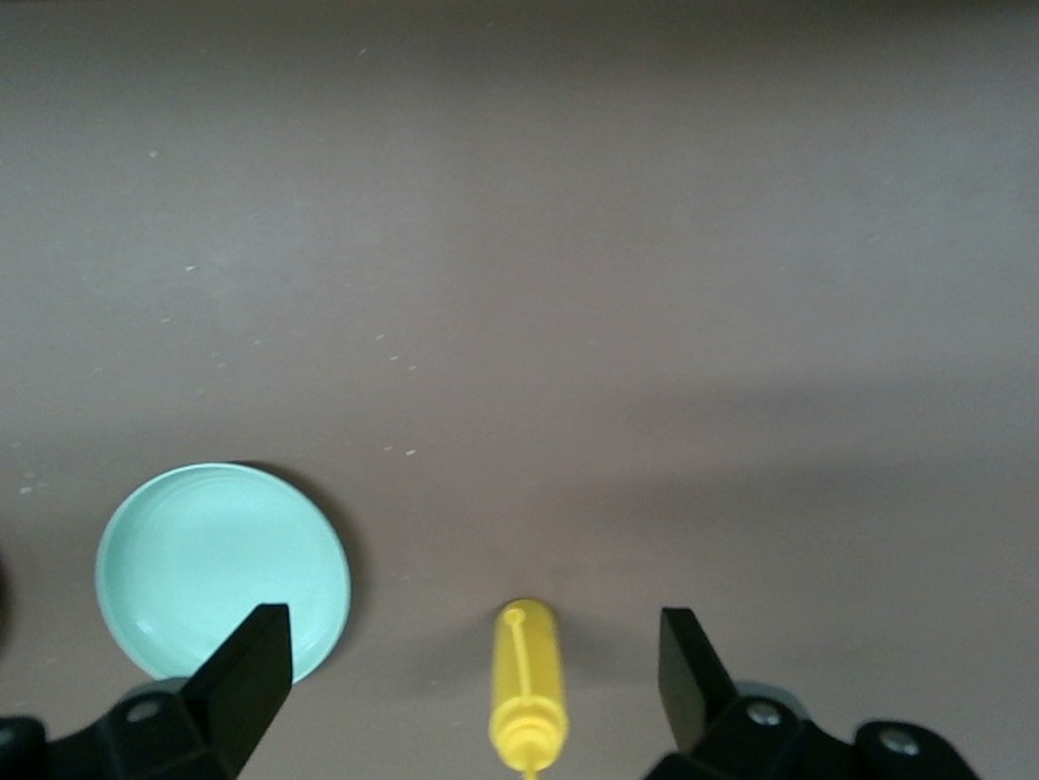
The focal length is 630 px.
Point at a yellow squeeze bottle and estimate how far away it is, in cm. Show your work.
Position in the image: (530, 691)
Opposite edges: (492, 689), (564, 689)
Apparent size = 564 - 492 = 72 px
Actual size: about 4.9 cm
Depth = focal length * actual size / apparent size = 630 * 4.9 / 72 = 42.9 cm
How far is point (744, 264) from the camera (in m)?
0.487
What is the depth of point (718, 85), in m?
0.469
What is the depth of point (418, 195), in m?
0.479
